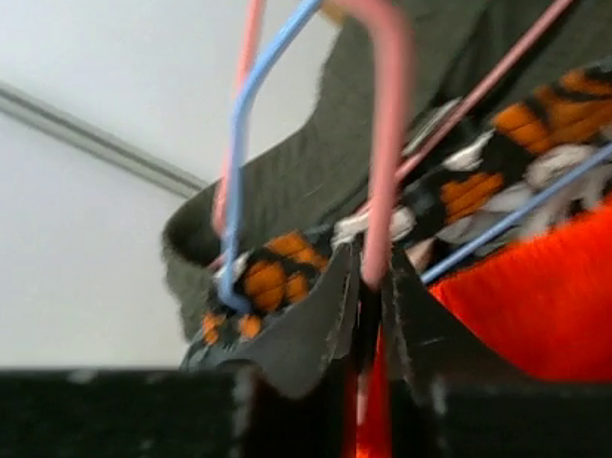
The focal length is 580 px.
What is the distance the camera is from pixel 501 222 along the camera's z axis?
0.210m

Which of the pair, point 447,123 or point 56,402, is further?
point 447,123

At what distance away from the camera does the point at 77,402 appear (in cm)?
3.5

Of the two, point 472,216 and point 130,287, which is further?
point 130,287

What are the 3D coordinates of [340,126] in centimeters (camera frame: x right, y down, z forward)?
(1.5, -4.9, 27.5)

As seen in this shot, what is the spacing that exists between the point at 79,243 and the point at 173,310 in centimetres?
16.5

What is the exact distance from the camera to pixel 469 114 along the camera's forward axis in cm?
24.7

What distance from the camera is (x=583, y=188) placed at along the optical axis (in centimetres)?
20.2

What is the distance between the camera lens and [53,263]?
32.05 inches

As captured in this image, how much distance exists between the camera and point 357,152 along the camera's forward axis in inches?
10.52

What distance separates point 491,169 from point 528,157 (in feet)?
0.046

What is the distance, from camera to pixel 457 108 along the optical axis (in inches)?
9.78

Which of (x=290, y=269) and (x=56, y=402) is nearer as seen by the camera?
(x=56, y=402)

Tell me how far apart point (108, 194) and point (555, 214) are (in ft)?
2.468

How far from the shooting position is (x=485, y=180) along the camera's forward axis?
20.7cm

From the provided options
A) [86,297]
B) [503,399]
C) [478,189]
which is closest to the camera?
[503,399]

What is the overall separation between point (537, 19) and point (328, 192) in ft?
0.376

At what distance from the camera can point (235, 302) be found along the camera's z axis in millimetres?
221

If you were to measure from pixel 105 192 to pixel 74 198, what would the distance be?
4.0 cm

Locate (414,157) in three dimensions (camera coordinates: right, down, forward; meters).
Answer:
(0.045, -0.031, 0.246)

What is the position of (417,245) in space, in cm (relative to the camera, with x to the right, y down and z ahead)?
(4.1, 0.5, 21.8)

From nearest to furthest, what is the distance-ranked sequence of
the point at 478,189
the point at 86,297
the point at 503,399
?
the point at 503,399 < the point at 478,189 < the point at 86,297

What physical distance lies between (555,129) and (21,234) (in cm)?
75.1
